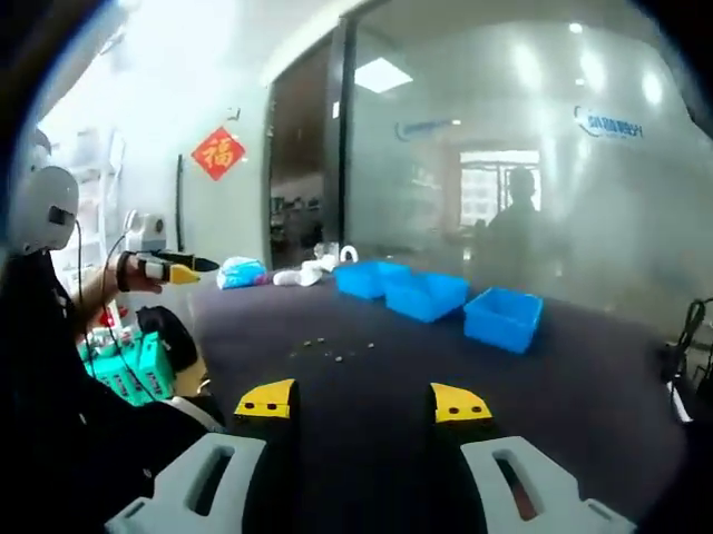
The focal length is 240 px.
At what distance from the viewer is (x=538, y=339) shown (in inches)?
12.21

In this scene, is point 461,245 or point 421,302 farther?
point 461,245

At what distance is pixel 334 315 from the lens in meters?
0.438

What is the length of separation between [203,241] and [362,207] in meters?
1.277

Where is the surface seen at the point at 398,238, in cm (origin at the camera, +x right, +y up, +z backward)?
(11.5, 13.3, -87.8)

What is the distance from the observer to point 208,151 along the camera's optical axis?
1.278m

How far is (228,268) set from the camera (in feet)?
1.902

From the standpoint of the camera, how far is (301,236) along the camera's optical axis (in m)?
1.508

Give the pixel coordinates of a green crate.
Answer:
(119, 373)

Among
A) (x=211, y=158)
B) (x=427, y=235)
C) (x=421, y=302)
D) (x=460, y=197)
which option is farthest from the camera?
(x=211, y=158)

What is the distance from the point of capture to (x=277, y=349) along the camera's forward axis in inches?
12.23

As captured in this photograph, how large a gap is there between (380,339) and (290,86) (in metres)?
1.871

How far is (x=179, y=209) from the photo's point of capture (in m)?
1.251

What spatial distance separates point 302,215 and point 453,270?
3.469 ft

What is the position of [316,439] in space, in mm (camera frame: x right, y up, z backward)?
(-45, -146, -166)

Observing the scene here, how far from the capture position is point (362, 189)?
95.9 centimetres

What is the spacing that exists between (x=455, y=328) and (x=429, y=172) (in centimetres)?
55.9

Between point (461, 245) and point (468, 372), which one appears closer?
point (468, 372)
